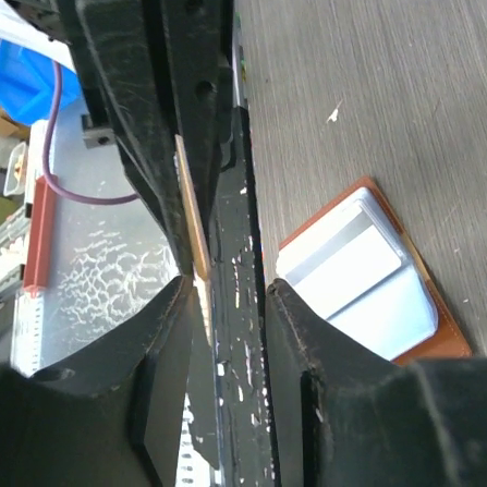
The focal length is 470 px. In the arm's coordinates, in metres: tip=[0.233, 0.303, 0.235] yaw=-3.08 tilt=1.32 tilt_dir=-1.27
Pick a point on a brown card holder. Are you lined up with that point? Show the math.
Brown card holder: pixel (445, 345)
Spot straight below the gripper: (457, 343)
Offset right in the image ~ -0.007 m
Offset up in the image ~ -0.002 m
Image right, in the arm's axes = (cos(yaw), sin(yaw)) = (cos(-3.08), sin(-3.08)) = (-0.998, -0.062)
Image up, in the arm's axes = (-sin(yaw), cos(yaw)) = (0.062, -0.998)
Move = offset right * image right + offset up * image up = -0.007 * (-0.998, -0.062) + (-0.002) * (0.062, -0.998) = (0.007, 0.002) m
New position = tip + move = (0.233, 0.303) + (0.007, 0.002) = (0.240, 0.305) m
Distance to move = sqrt(0.007**2 + 0.002**2) = 0.007 m
Lined up (within 0.02 m)? 0.007 < 0.02, so yes
